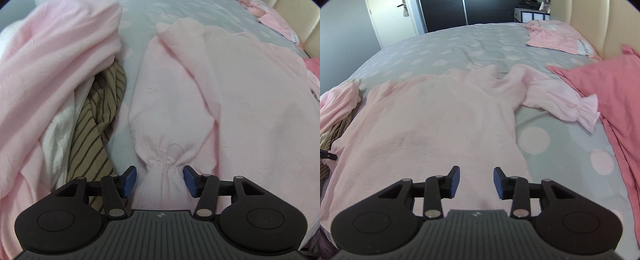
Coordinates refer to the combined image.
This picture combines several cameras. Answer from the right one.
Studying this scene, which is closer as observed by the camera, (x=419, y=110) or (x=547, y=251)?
(x=547, y=251)

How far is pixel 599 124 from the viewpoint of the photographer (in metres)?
0.307

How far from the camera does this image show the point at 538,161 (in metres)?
0.274

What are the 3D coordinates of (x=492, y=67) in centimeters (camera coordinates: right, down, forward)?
(4.3, -19.4, 40.2)

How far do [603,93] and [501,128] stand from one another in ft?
1.088

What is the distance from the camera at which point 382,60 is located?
89.2cm

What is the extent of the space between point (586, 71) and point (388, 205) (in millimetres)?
581

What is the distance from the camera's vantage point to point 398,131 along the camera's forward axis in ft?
1.197

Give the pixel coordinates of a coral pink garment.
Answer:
(616, 96)

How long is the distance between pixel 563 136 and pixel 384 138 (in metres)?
0.453

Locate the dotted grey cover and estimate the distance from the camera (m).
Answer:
(550, 144), 0.295 m

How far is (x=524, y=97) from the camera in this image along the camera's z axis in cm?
38.8

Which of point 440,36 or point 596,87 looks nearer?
point 596,87

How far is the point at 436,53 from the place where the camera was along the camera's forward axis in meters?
0.719

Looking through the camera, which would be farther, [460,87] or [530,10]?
[530,10]

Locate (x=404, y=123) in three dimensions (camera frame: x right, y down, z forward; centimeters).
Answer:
(-20.5, -3.1, 38.3)

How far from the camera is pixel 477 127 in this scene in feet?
1.124

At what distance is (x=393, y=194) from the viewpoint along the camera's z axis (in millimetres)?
74

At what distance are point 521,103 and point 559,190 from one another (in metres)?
0.327
